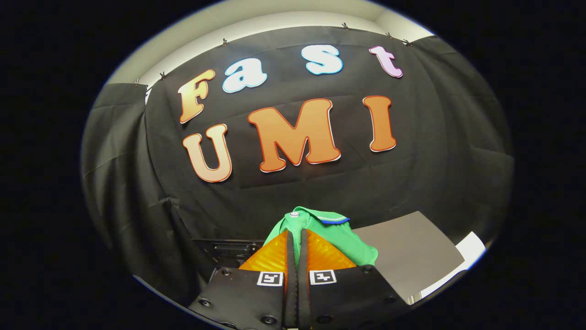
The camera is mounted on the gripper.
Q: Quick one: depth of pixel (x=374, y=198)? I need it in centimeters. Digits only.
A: 70
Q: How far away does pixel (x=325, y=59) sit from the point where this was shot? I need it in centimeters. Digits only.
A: 52
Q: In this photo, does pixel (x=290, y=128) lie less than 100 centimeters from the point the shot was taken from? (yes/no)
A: yes
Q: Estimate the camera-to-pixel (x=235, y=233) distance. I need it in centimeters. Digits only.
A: 78
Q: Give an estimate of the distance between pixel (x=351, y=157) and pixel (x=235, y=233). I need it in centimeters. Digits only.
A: 85
